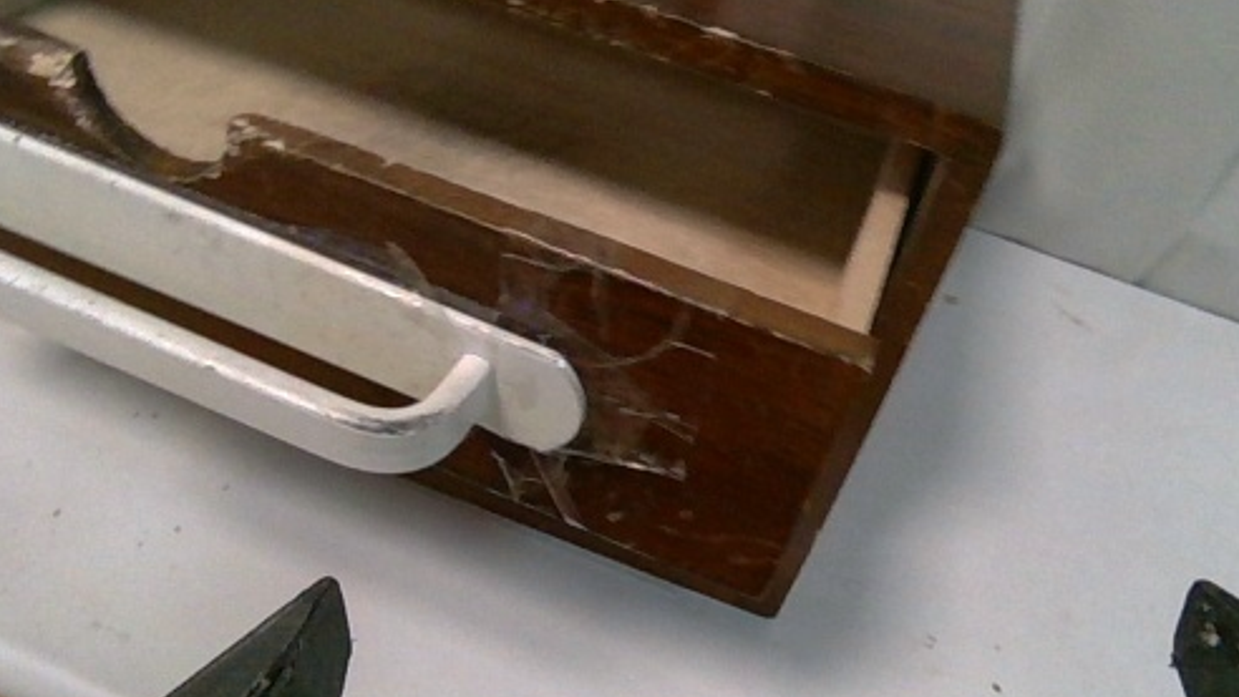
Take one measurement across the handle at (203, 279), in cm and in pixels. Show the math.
True span ≈ 3.9 cm
Endpoints: (159, 386), (230, 216)
Span in the image = √((230 - 159)² + (386 - 216)²) = 184 px
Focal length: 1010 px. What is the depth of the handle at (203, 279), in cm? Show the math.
Distance = focal length × true span / span in the image = 1010 × 3.9 / 184 = 21.4 cm
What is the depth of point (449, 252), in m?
0.202
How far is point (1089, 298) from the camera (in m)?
0.596
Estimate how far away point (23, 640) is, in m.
0.315
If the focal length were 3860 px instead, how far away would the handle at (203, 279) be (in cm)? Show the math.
Distance = focal length × true span / span in the image = 3860 × 3.9 / 184 = 81.8 cm
